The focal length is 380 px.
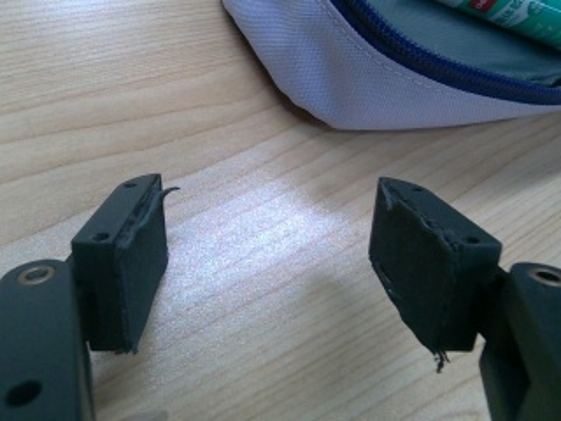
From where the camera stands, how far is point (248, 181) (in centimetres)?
12.3

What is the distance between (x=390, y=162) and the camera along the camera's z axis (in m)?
0.15

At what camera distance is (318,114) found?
0.438 ft

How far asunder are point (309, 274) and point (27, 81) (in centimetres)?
11.0

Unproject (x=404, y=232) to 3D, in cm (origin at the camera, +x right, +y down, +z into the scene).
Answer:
(2.6, 0.5, 8.2)

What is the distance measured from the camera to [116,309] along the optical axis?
67 mm

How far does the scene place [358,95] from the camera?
0.401ft

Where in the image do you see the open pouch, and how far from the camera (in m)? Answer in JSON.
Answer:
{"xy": [365, 79], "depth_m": 0.117}

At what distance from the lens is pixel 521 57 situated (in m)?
0.20

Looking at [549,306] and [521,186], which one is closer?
[549,306]

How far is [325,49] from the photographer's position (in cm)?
11.8

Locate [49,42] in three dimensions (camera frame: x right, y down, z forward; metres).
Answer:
(-0.082, -0.060, 0.128)

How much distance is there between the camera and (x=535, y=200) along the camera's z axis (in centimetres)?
15.8

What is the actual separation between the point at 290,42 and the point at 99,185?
77mm

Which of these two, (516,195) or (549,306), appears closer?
(549,306)

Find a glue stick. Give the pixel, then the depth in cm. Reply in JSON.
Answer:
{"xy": [540, 20], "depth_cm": 19.6}

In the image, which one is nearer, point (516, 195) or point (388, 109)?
point (388, 109)

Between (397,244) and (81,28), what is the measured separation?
0.13 metres

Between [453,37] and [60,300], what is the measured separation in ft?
0.67
